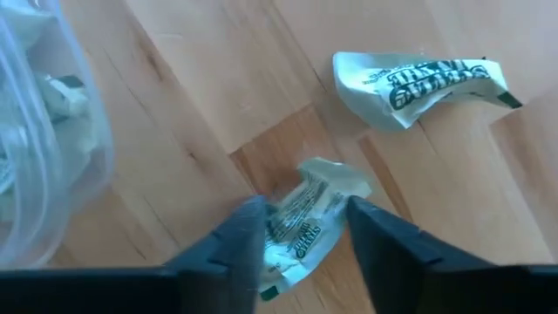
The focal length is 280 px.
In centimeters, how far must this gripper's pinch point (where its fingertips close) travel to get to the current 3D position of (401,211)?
3.6

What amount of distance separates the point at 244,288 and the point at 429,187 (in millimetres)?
79

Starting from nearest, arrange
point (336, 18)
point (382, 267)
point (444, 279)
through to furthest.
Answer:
point (444, 279), point (382, 267), point (336, 18)

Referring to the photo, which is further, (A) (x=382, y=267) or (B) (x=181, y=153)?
(B) (x=181, y=153)

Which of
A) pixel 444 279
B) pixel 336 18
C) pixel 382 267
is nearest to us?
pixel 444 279

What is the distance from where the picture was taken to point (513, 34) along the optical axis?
10.1 centimetres

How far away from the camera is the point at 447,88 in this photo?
0.085 meters

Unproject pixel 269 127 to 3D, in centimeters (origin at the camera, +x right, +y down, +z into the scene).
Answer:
(-0.5, -1.1, 10.2)

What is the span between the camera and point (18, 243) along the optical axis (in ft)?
0.289

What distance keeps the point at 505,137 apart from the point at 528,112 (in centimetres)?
1.2

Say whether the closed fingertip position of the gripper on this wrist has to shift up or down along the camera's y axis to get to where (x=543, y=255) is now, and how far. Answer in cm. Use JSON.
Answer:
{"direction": "down", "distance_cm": 2.2}

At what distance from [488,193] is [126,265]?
14.4cm

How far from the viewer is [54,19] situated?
0.304ft

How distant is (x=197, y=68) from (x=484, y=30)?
10.3cm

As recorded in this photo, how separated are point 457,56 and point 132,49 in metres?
0.114

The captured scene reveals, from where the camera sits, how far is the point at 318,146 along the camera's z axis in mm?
104

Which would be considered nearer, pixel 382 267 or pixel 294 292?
pixel 382 267

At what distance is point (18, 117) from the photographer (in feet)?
0.263

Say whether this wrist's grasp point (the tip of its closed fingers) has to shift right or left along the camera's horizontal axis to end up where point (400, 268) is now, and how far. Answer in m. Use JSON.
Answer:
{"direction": "right", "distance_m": 0.018}

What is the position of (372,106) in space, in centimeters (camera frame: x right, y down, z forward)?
(2.8, -1.6, 8.7)

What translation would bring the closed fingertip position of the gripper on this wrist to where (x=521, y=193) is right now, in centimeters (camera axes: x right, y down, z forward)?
(8.5, -0.5, 0.2)

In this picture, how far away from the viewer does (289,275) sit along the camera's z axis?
94 millimetres

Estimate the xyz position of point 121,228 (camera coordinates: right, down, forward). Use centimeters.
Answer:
(-6.0, 2.7, 10.5)

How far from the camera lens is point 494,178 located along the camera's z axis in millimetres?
110

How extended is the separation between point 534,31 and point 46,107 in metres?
0.166

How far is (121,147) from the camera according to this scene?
0.329 feet
